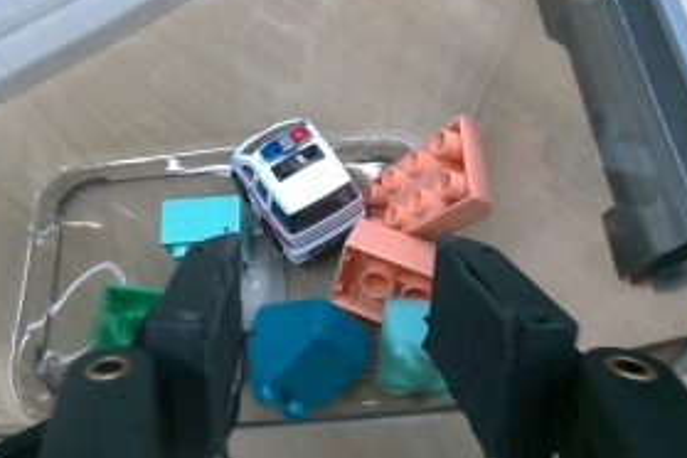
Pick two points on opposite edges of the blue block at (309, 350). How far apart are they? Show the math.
Physical size ≈ 3.9 cm
Endpoints: (309, 301), (309, 409)
Size in pixels = 409 - 301 = 108 px
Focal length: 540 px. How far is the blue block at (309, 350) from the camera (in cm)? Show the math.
Depth = focal length * physical size / size in pixels = 540 * 3.9 / 108 = 19.5 cm
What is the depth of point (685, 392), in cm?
6.3
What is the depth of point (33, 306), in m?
0.242
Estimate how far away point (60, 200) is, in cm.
26.0
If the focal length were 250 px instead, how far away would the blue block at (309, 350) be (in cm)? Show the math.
Depth = focal length * physical size / size in pixels = 250 * 3.9 / 108 = 9.0 cm
